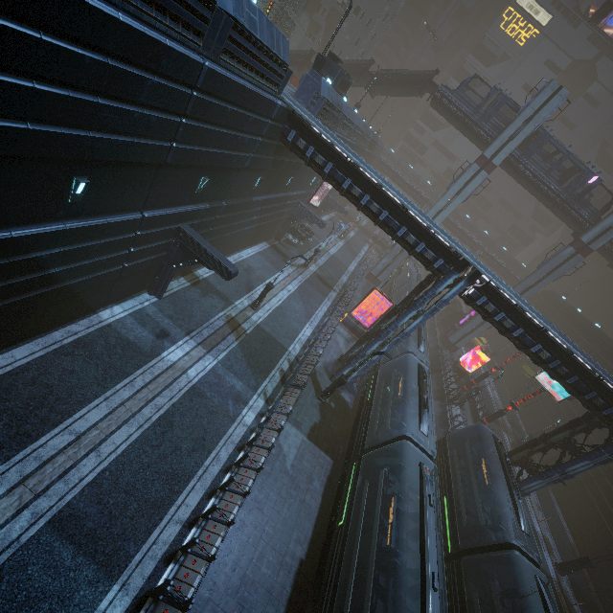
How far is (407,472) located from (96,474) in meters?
13.4

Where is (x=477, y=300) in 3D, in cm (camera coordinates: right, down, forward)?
(947, -34, 1698)

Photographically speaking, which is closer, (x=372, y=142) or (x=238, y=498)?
(x=238, y=498)

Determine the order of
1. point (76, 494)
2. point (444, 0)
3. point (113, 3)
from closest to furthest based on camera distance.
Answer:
point (113, 3) < point (76, 494) < point (444, 0)

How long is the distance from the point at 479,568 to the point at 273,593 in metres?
10.5

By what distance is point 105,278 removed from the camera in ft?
43.9

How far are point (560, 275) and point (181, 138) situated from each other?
4194 cm

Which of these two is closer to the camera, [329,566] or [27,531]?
[27,531]

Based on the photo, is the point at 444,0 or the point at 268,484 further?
the point at 444,0

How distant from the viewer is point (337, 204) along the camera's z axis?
41.7 m

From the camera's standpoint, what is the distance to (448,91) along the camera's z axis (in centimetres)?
3331

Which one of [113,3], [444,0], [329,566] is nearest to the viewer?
[113,3]

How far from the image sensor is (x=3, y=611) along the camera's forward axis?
780cm

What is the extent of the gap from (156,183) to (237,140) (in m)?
4.42

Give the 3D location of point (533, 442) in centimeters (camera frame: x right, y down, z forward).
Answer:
(1616, 973, 2186)

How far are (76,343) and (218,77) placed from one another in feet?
39.9

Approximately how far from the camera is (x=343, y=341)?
27203 millimetres

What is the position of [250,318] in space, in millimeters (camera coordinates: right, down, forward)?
(-3973, 849, 21734)

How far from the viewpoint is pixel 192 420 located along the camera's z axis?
14164mm

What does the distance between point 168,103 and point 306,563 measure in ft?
58.9

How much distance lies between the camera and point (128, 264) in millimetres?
14133

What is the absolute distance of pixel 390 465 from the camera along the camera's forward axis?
15.4m

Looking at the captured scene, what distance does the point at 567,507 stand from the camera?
2972 centimetres
